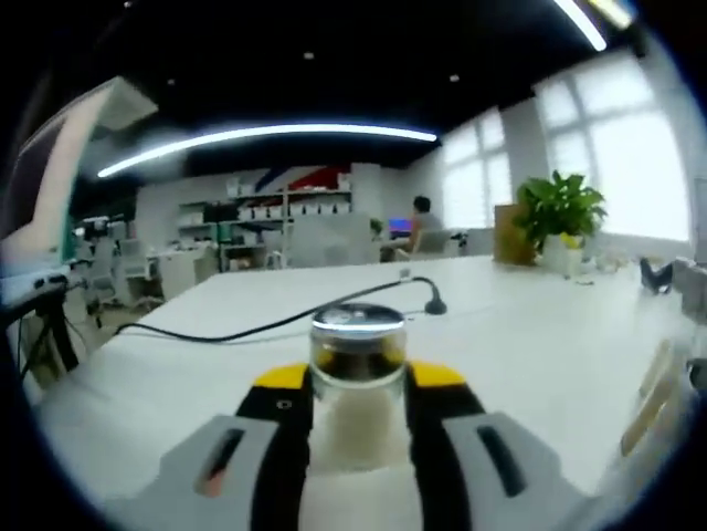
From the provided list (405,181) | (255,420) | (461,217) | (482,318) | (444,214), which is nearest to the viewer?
(255,420)

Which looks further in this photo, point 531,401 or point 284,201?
point 284,201

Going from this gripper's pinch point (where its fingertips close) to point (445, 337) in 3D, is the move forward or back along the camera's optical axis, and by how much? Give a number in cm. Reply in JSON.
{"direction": "forward", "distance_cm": 14.3}

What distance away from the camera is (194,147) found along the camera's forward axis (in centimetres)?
338.1

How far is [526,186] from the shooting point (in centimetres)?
66.7

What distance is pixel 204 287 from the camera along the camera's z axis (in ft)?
1.89

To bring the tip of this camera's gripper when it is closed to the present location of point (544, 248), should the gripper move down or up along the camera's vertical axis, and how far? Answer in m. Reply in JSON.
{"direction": "up", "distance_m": 0.104}

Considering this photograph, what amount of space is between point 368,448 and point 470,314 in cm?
28.6

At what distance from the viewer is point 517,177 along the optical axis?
2.25 meters

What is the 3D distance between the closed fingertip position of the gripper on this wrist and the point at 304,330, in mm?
206

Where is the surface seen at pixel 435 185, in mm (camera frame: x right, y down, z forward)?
(1489, -1529, 4208)

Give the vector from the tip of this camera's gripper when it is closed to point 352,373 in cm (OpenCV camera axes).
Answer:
(-0.1, -0.3, -3.4)

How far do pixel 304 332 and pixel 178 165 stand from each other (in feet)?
18.99

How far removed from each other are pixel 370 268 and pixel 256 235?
449.9cm

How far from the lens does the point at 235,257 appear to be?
4.51m

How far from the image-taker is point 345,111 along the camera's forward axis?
2978mm

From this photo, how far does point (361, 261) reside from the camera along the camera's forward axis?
4.166ft

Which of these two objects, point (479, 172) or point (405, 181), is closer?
point (479, 172)

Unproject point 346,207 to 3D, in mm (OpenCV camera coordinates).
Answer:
(-305, -1209, 4937)

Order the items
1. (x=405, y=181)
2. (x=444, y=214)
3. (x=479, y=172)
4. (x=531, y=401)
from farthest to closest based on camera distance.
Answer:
(x=405, y=181) > (x=444, y=214) > (x=479, y=172) > (x=531, y=401)

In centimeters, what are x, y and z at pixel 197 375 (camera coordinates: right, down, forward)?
(-16.7, 11.5, 17.2)

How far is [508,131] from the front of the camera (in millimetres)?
2187

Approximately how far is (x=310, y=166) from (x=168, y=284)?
3.88 m

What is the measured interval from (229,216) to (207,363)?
11.713 ft

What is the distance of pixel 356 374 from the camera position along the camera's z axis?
0.09 m

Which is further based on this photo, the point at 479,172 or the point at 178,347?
the point at 479,172

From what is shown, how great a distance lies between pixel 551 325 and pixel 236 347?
437 mm
